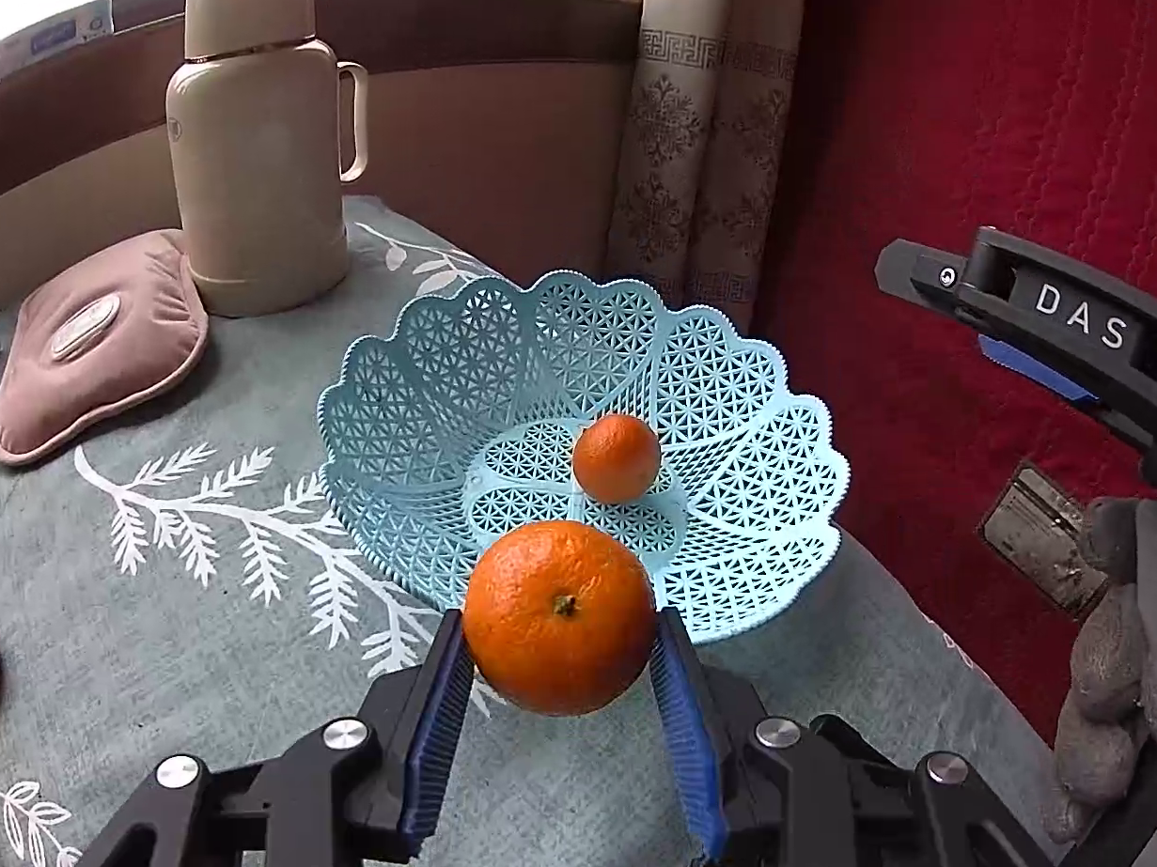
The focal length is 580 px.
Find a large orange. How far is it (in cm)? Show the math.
Location: (558, 609)
Opposite edges: (462, 618), (655, 618)
Apparent size = 655 - 462 = 193 px
Real size ≈ 3.8 cm
Depth = focal length · real size / apparent size = 580 · 3.8 / 193 = 11.4 cm
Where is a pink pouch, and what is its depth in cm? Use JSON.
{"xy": [109, 332], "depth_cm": 26.3}
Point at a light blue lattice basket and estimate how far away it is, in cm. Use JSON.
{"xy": [454, 422], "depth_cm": 27.7}
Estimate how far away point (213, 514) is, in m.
0.232
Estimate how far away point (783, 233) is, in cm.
89.2
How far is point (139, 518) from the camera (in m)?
0.222
